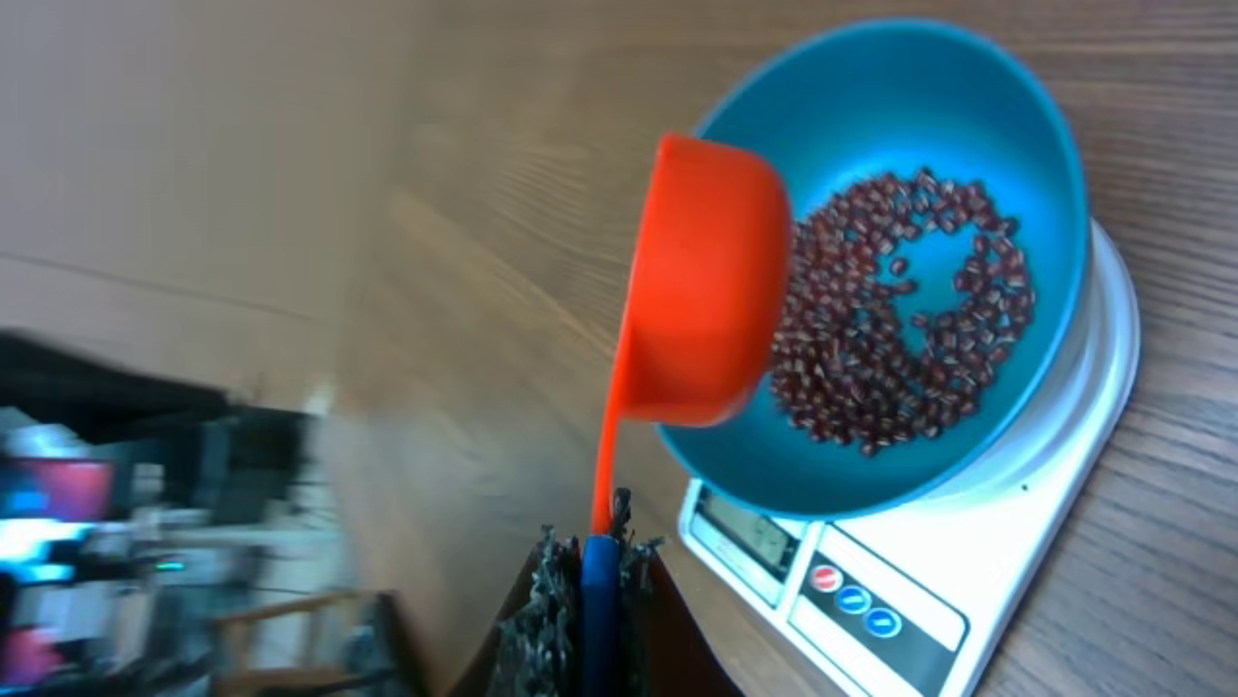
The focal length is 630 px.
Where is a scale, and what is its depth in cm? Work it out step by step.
Location: (886, 589)
Endpoints: (772, 625), (1128, 394)
Span in the image = √((1128 − 772)² + (625 − 394)²) = 424 px
Physical span ≈ 17.2 cm
Depth = focal length × physical span ÷ span in the image = 630 × 17.2 ÷ 424 = 25.6 cm
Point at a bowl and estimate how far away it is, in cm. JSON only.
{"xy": [896, 95], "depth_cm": 23.1}
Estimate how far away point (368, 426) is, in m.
0.792
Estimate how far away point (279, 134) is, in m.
0.802
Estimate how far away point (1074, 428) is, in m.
0.208
